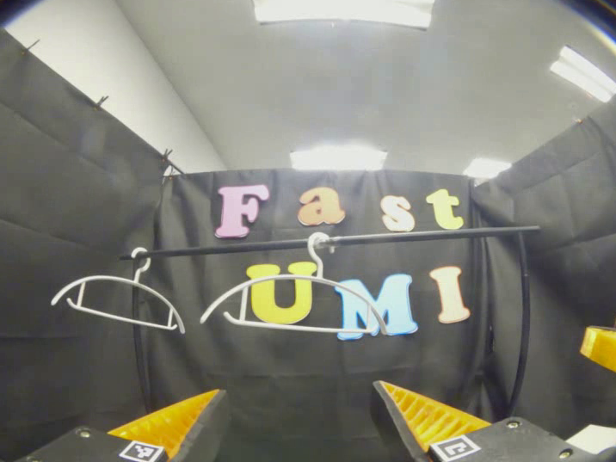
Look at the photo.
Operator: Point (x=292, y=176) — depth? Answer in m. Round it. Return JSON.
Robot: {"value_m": 1.3}
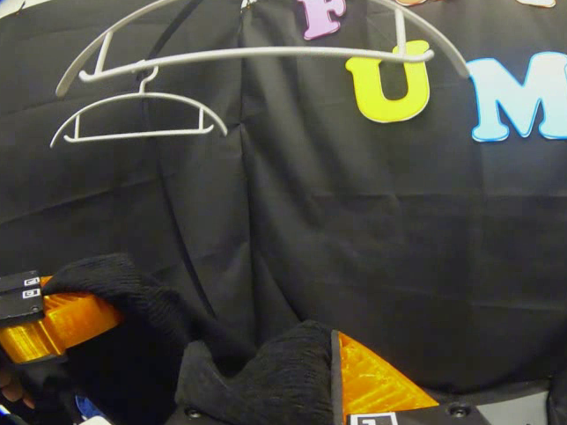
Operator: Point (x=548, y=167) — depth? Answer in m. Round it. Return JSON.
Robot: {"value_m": 0.5}
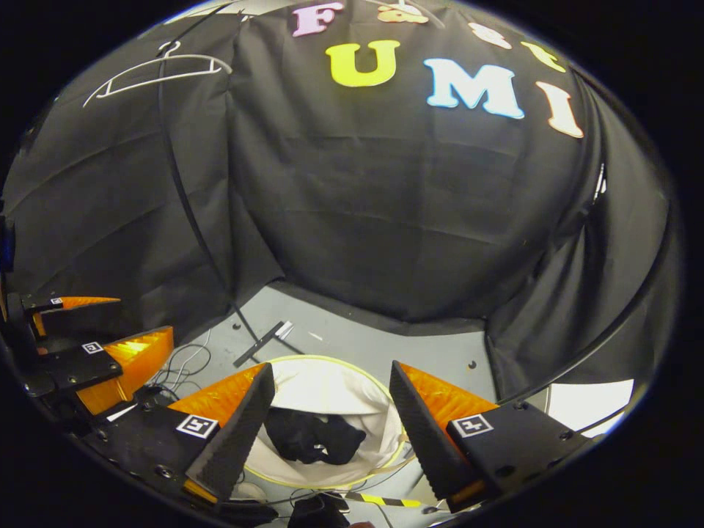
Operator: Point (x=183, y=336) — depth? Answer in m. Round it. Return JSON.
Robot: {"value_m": 0.8}
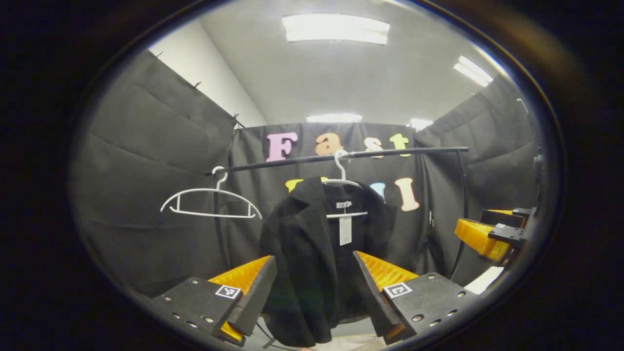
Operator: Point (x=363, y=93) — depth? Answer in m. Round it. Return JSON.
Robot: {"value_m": 2.3}
